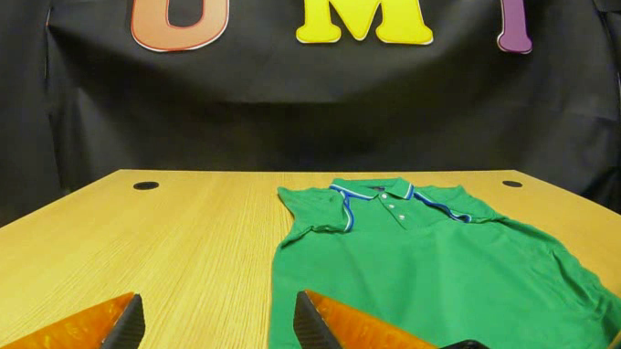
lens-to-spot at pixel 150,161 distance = 27 inches
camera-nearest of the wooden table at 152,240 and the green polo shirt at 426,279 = The green polo shirt
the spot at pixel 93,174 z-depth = 26 inches
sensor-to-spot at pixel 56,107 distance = 22 inches
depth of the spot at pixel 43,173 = 22 inches
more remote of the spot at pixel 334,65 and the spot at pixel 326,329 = The spot at pixel 334,65
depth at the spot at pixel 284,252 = 13 inches
